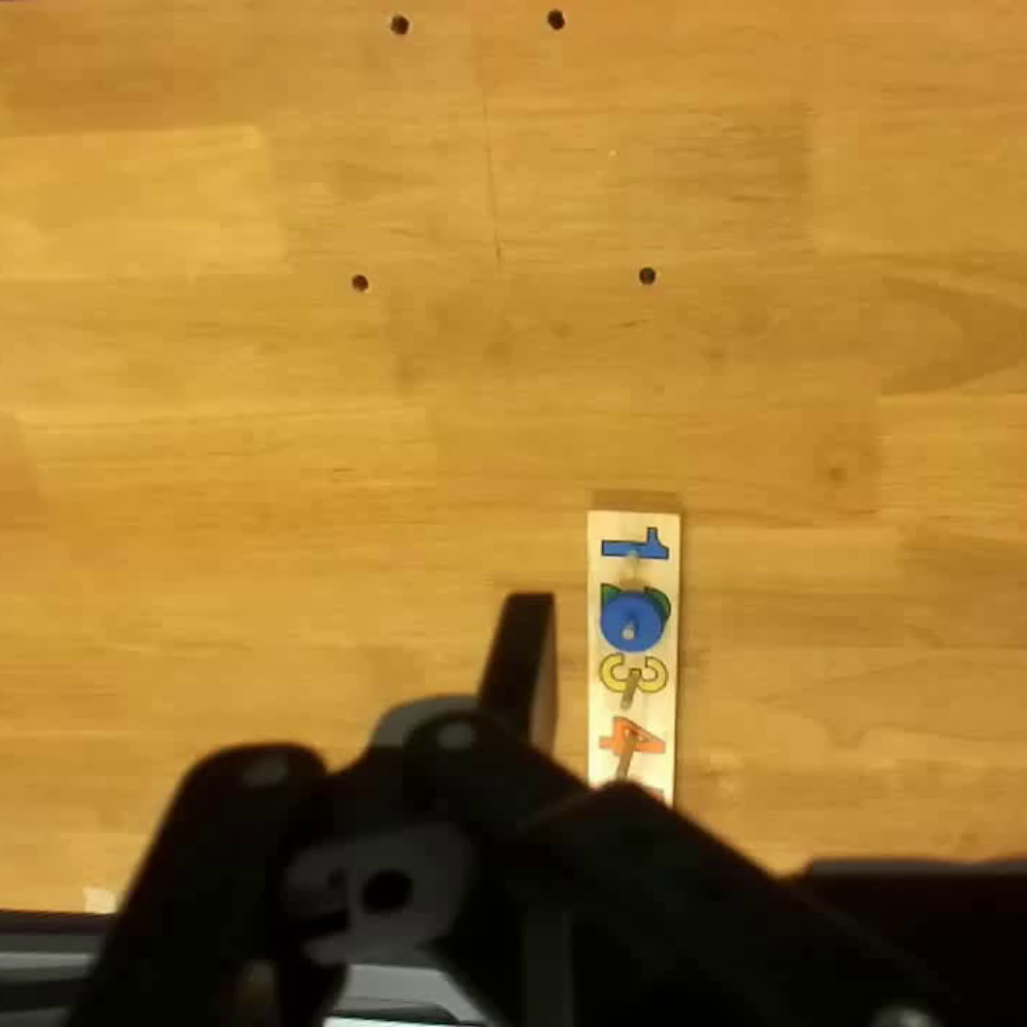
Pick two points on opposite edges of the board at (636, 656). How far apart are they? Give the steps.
Physical size ≈ 5.5 cm
Edges: (588, 656), (678, 656)
Apparent size = 678 - 588 = 90 px
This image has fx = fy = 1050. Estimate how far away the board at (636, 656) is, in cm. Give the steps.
Depth = focal length * physical size / apparent size = 1050 * 5.5 / 90 = 64.2 cm
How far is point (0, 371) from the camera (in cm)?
63.0
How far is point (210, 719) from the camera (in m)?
0.702
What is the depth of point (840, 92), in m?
0.514
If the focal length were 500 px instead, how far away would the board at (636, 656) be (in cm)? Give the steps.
Depth = focal length * physical size / apparent size = 500 * 5.5 / 90 = 30.6 cm
